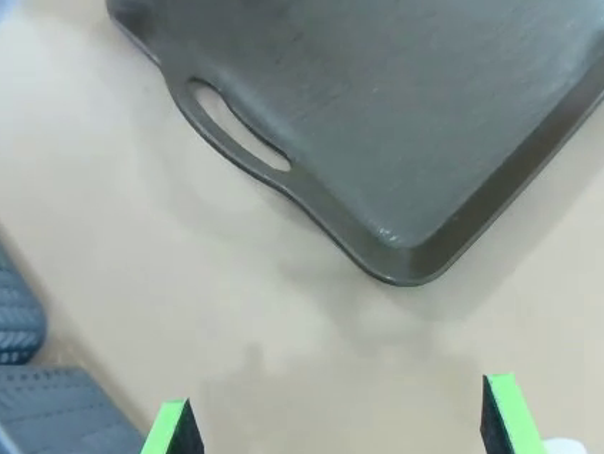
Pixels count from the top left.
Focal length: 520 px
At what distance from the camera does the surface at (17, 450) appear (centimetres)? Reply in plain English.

The range from the camera to the surface at (17, 450) is 17.4 centimetres.

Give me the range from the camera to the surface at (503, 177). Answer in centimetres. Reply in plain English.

The distance between the lens and the surface at (503, 177) is 28.6 centimetres.

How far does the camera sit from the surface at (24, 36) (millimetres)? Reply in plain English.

The distance from the camera to the surface at (24, 36) is 350 millimetres.

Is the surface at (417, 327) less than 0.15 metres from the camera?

no

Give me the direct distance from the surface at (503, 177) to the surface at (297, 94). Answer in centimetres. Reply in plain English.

Between the surface at (503, 177) and the surface at (297, 94), the distance is 13.3 centimetres.

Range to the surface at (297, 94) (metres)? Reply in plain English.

The camera sees the surface at (297, 94) at a depth of 0.314 metres.

